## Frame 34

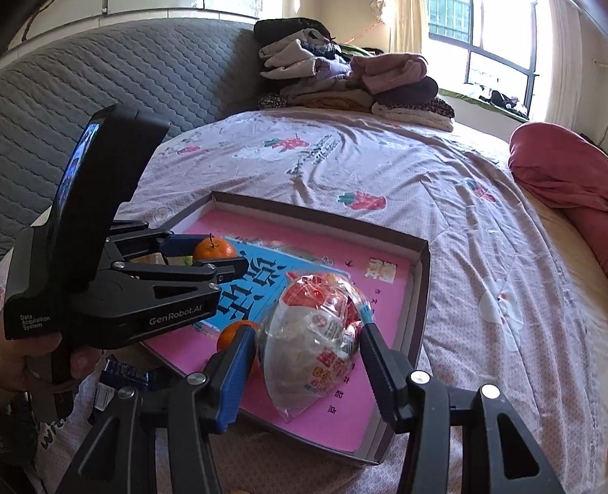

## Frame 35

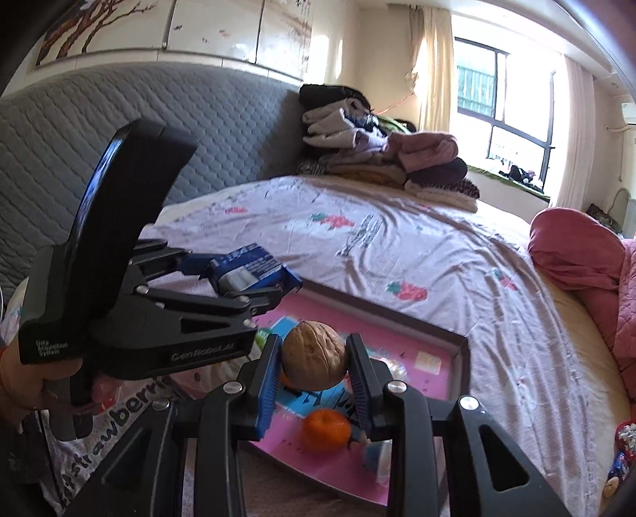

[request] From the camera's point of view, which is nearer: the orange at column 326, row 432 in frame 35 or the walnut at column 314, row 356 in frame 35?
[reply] Measured from the camera, the closer of the orange at column 326, row 432 in frame 35 and the walnut at column 314, row 356 in frame 35 is the walnut.
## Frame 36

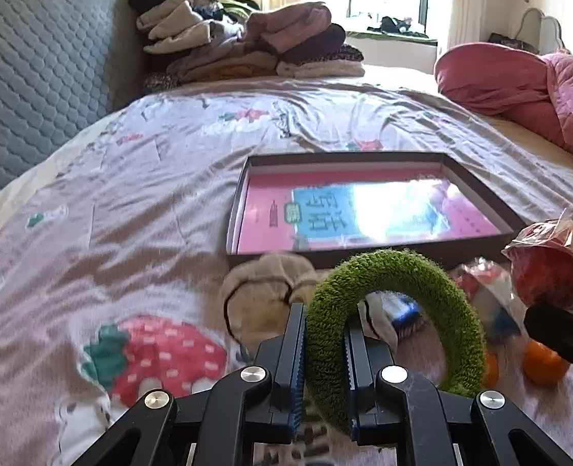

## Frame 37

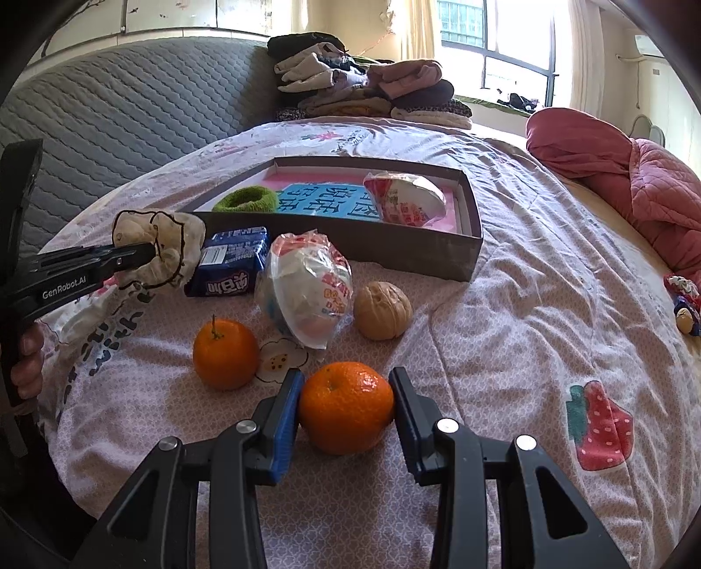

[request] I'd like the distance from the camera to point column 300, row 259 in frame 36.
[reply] Along the camera's viewing axis, point column 300, row 259 in frame 36 is 8.5 inches out.
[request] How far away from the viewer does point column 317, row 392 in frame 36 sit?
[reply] The camera is separated from point column 317, row 392 in frame 36 by 3.8 inches.
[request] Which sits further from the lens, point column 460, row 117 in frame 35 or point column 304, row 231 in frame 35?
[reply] Checking point column 304, row 231 in frame 35 against point column 460, row 117 in frame 35, the farther from the camera turns out to be point column 460, row 117 in frame 35.
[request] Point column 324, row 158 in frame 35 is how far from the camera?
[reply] Seen from the camera, point column 324, row 158 in frame 35 lies at a depth of 49.0 inches.
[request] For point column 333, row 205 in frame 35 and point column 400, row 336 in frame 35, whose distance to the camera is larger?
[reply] Of point column 333, row 205 in frame 35 and point column 400, row 336 in frame 35, the camera is farther from point column 333, row 205 in frame 35.
